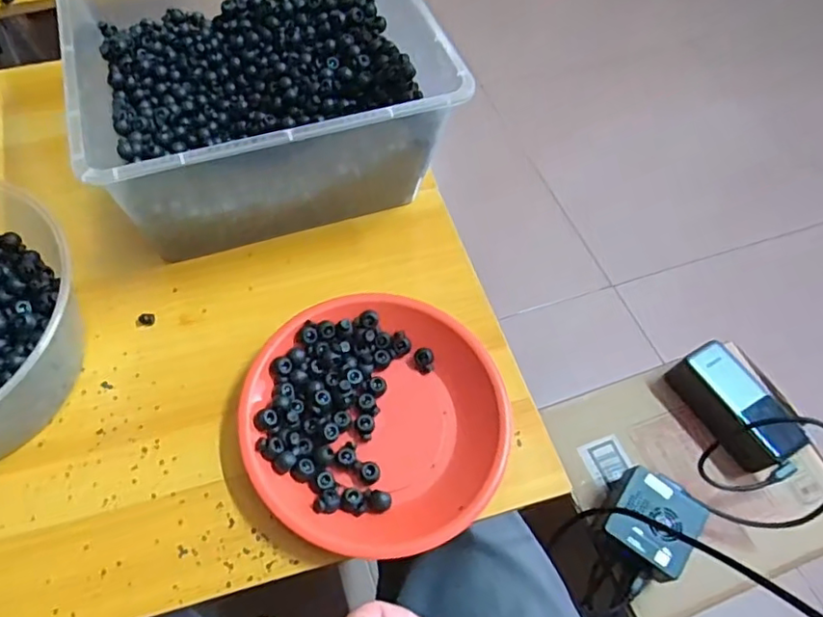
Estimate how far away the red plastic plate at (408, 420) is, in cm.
45.0
